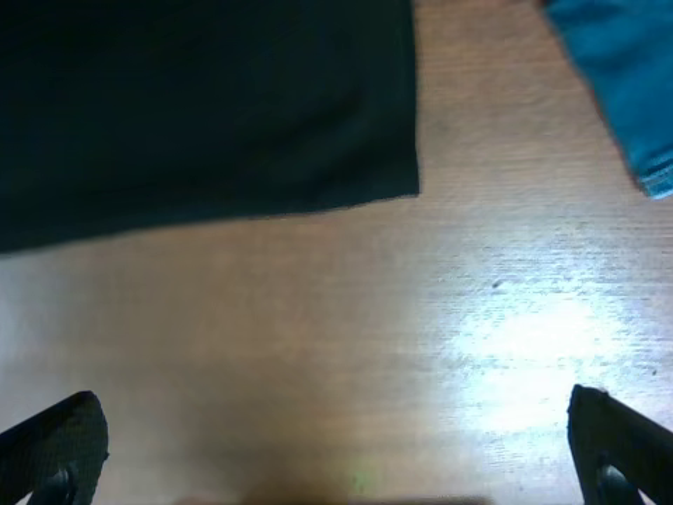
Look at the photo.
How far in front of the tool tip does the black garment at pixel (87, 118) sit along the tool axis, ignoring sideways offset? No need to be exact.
16 cm
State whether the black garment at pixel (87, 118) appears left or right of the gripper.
left
